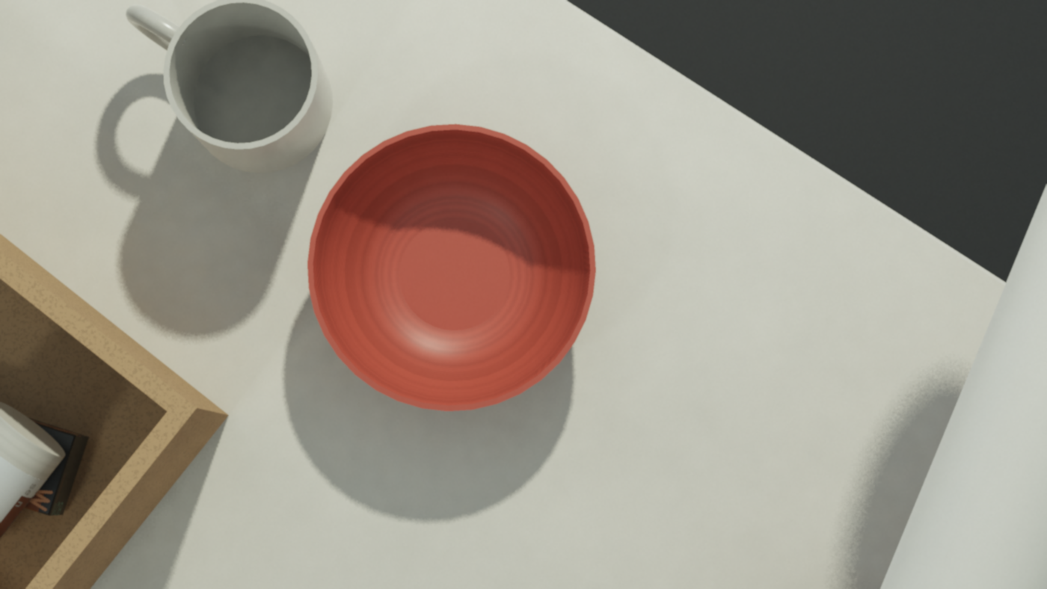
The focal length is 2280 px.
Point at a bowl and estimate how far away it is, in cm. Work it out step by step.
Position in the image: (451, 267)
Endpoints: (323, 203), (580, 331)
Span in the image = √((580 - 323)² + (331 - 203)²) = 287 px
True span ≈ 14.9 cm
Distance = focal length · true span / span in the image = 2280 · 14.9 / 287 = 118.4 cm
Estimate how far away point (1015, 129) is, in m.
2.166
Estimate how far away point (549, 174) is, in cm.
119.0
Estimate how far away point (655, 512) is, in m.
1.223
